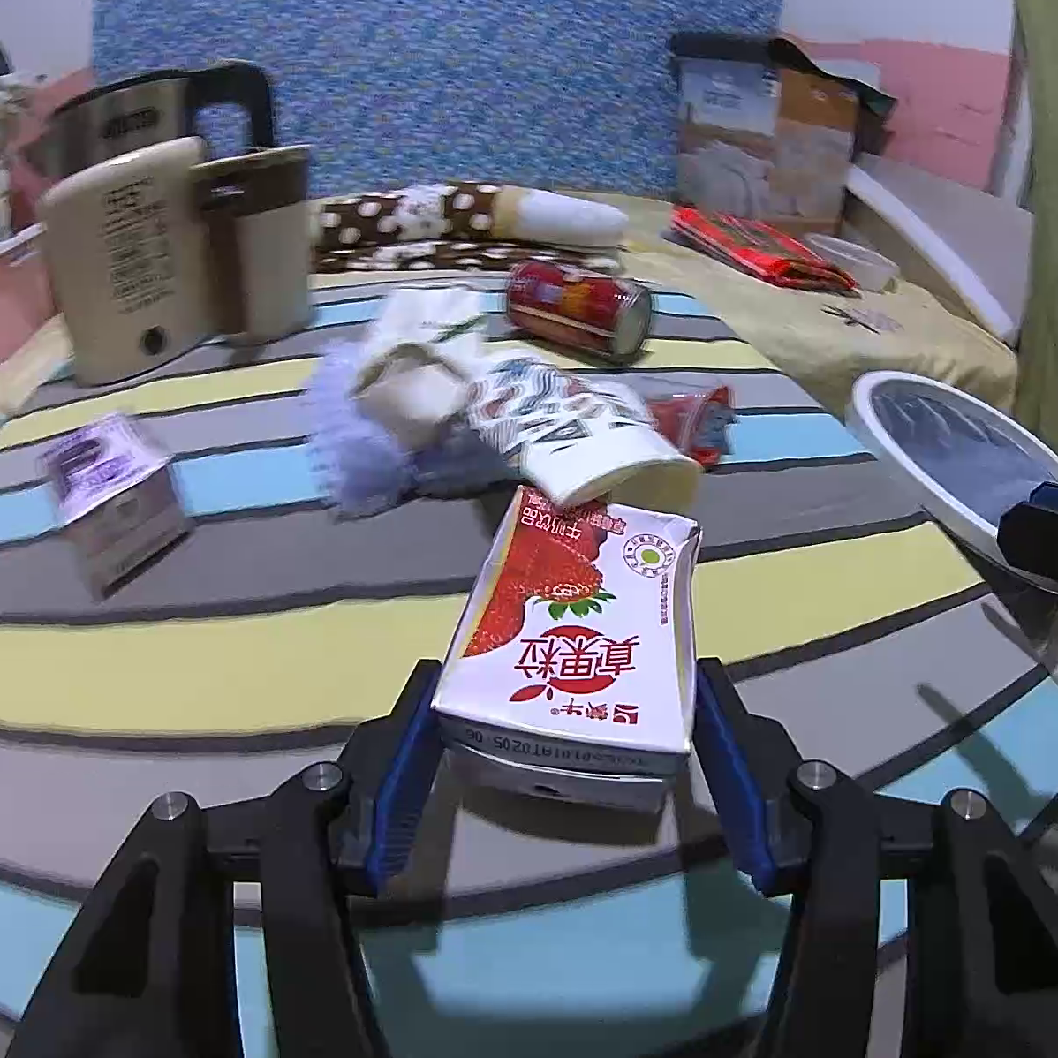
| width of the red-and-white strawberry milk carton (centimetres) | 5 |
| the red-and-white strawberry milk carton observed depth (centimetres) | 11 |
